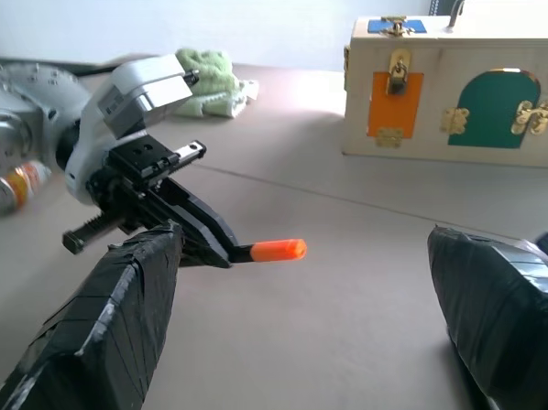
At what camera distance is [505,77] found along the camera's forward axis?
338 millimetres

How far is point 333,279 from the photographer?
27.3cm

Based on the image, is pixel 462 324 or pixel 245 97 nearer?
pixel 462 324

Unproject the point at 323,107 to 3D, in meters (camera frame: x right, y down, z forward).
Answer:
(0.071, -0.142, 0.531)

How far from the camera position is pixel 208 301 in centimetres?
25.6

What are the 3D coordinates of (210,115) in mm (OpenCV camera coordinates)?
(-92, -128, 520)

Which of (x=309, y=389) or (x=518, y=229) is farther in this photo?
(x=518, y=229)

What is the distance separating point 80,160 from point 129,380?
19.8cm

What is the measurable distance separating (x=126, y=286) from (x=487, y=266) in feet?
0.235

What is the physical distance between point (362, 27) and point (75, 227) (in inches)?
14.07

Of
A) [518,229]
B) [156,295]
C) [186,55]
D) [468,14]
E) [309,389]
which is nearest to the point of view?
[156,295]

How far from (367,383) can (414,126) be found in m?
0.268

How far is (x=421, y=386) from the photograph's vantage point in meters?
0.206

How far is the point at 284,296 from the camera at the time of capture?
26.0 cm

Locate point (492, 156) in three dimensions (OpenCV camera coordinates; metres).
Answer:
(0.229, -0.051, 0.382)

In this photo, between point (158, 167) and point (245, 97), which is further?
point (245, 97)

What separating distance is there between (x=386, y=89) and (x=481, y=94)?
8.9 cm

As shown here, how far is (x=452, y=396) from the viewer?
201mm

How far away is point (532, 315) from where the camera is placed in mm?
61

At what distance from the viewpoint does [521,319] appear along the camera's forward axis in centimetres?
6.4

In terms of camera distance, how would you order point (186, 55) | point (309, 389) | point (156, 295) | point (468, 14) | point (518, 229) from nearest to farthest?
1. point (156, 295)
2. point (309, 389)
3. point (518, 229)
4. point (468, 14)
5. point (186, 55)

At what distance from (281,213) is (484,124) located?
223 millimetres

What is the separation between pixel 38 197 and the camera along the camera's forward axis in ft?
1.233
